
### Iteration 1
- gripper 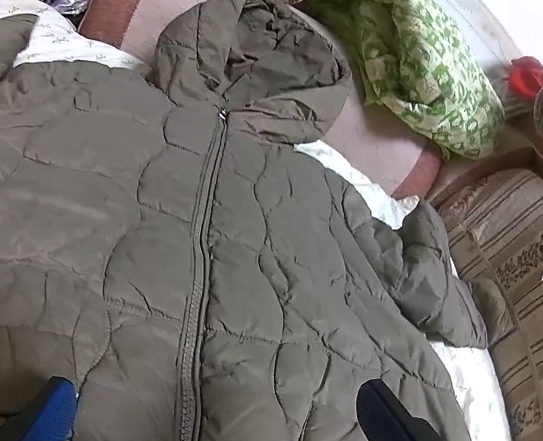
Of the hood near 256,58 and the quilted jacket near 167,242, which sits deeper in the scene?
The hood.
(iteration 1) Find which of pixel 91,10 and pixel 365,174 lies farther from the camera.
Pixel 365,174.
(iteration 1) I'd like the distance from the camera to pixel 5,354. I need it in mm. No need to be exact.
106 mm.

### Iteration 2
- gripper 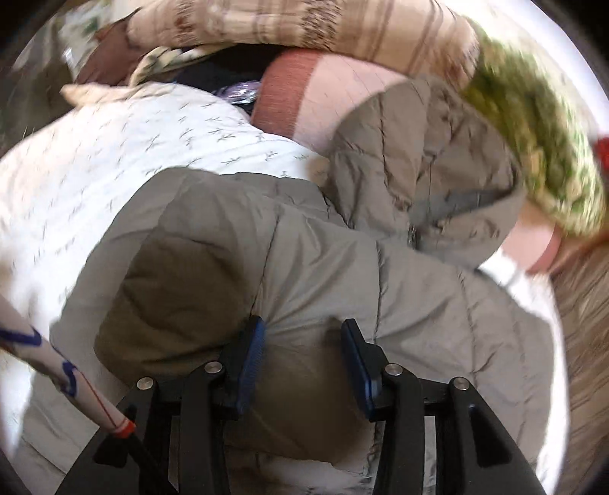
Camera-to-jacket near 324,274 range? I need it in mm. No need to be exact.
133 mm.

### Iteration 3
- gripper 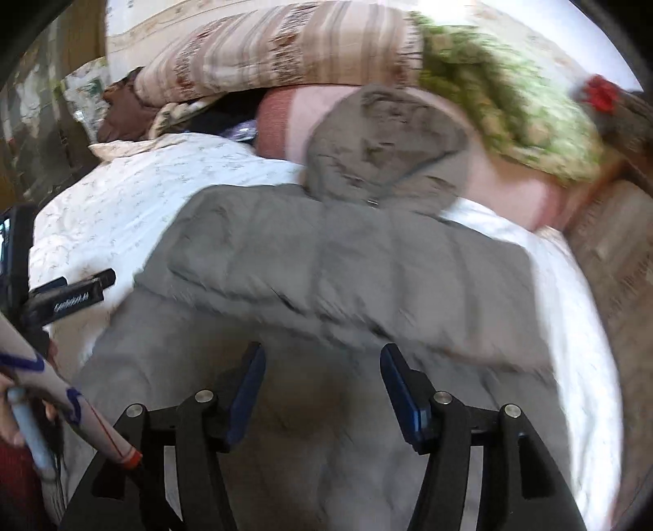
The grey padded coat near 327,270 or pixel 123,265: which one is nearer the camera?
The grey padded coat near 327,270.
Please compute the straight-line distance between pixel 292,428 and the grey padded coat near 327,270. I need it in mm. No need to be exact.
129 mm.
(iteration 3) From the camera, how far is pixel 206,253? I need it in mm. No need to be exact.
205 mm.
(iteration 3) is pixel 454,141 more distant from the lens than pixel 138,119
No.
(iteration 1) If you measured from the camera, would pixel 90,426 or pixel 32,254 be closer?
Pixel 90,426.
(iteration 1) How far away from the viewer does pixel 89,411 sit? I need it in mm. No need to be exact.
114 mm.
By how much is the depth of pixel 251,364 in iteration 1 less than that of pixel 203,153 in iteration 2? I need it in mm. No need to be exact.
84 mm.
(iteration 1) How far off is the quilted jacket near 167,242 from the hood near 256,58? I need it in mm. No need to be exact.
407 mm.
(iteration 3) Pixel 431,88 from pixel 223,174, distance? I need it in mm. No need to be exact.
589 mm.
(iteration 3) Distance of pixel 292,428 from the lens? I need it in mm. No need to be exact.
156 mm.
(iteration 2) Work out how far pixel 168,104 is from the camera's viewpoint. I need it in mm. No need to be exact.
309 mm.
